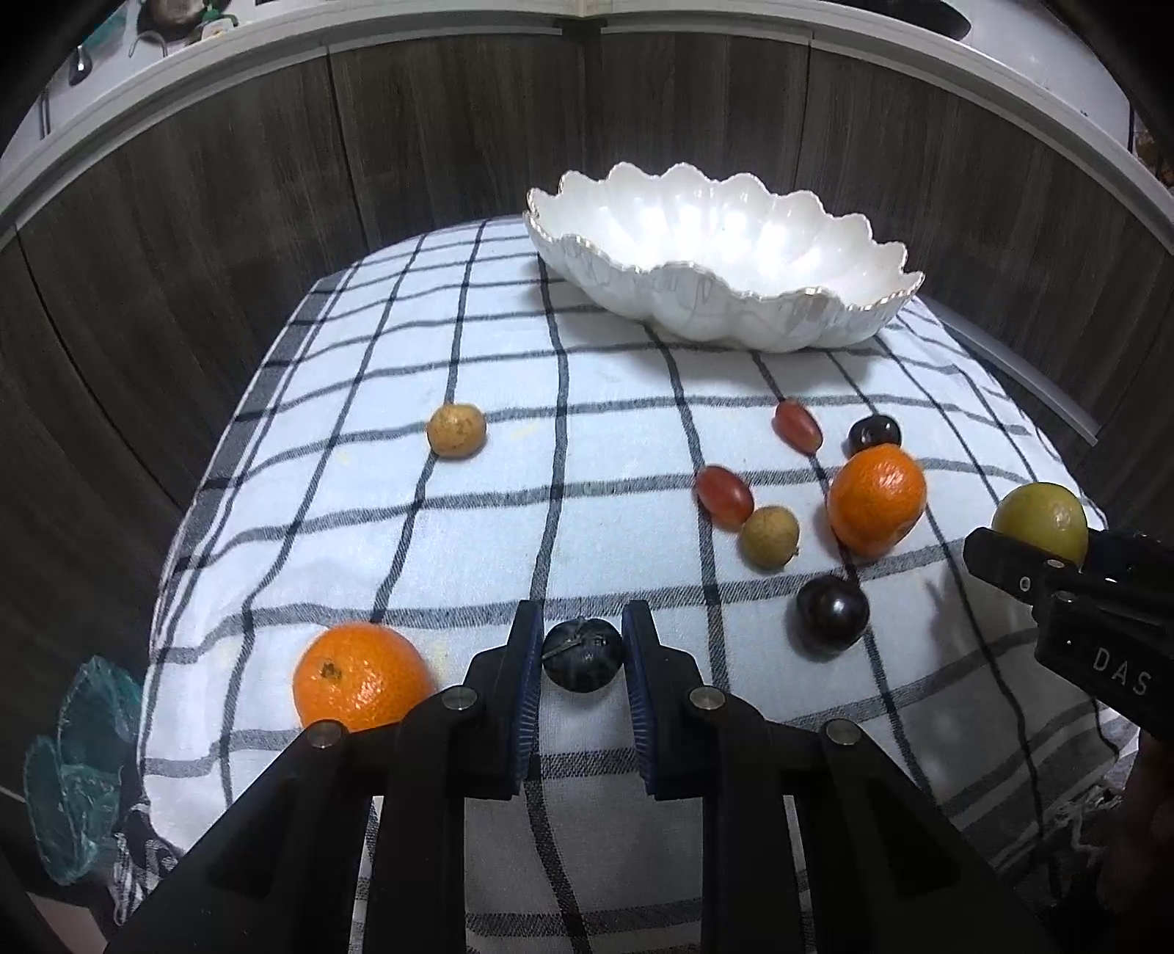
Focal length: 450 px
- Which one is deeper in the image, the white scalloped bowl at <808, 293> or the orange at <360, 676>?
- The white scalloped bowl, I'd say.
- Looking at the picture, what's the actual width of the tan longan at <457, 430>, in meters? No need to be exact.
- Something like 0.03 meters.
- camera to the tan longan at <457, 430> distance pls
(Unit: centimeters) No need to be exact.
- Estimated at 19 centimeters.
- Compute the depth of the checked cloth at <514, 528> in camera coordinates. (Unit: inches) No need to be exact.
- 7 inches from the camera.
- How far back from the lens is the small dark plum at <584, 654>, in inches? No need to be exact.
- I'd say 5 inches.
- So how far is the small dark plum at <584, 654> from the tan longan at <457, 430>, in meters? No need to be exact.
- 0.12 meters or so.
